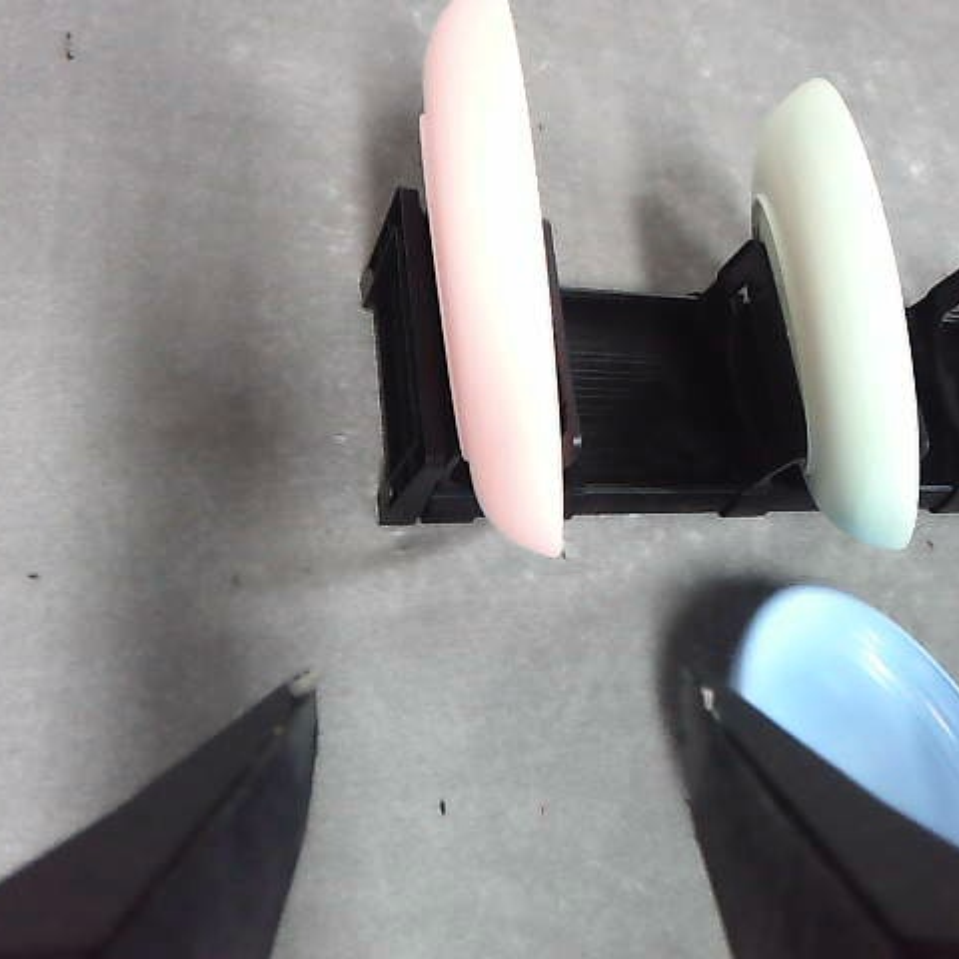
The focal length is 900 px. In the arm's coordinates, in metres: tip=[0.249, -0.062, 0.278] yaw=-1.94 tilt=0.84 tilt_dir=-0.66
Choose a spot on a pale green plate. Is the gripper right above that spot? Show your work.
Pale green plate: pixel (834, 300)
Going straight down, the gripper lands at: (299, 835)
Error right in the picture ≈ 0.148 m
Error up in the picture ≈ 0.163 m
Picture right, in the arm's axes = (cos(yaw), sin(yaw)) = (cos(-1.94), sin(-1.94)) = (-0.361, -0.933)
Picture up, in the arm's axes = (-sin(yaw), cos(yaw)) = (0.933, -0.361)
Move = error right · picture right + error up · picture up = 0.148 · (-0.361, -0.933) + 0.163 · (0.933, -0.361) = (0.099, -0.197) m
Goal = tip + move = (0.249, -0.062) + (0.099, -0.197) = (0.348, -0.259) m
Length of the move = √(0.099² + (-0.197)²) = 0.220 m
Lined up (within 0.02 m)? 0.220 ≥ 0.02, so no
